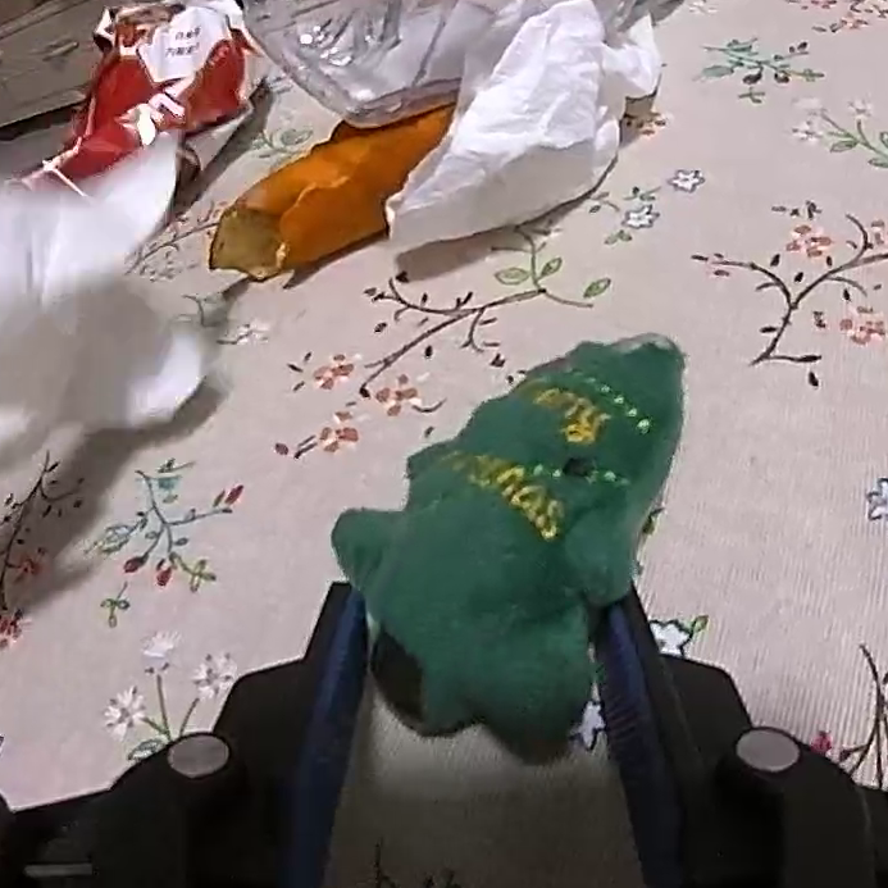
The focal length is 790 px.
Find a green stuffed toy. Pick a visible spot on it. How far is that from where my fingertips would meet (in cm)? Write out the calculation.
Where the fingertips would meet: at (488, 632), depth: about 12.9 cm
Green stuffed toy: at (526, 531), depth: about 10.7 cm
Ahead = object depth - fingertip depth = 10.7 - 12.9 = -2.2 cm
Right of the fingertips: about 0.5 cm
Down from the fingertips: about -2.1 cm
Distance = sqrt(ahead^2 + right^2 + down^2) = sqrt((-2.2)^2 + 0.5^2 + (-2.1)^2) = 3.1 cm
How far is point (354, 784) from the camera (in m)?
0.117
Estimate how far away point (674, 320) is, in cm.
16.2
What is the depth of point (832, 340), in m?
0.147
